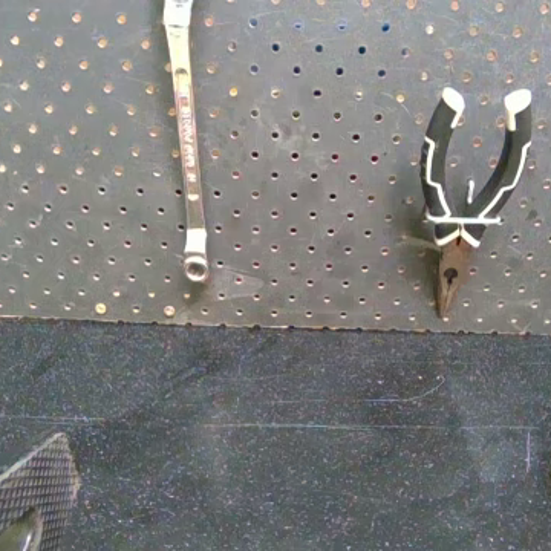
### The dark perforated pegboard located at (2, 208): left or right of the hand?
left

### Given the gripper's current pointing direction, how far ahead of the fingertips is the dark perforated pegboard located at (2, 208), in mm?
241

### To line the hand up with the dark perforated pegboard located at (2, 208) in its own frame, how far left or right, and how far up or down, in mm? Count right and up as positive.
[-222, -36]

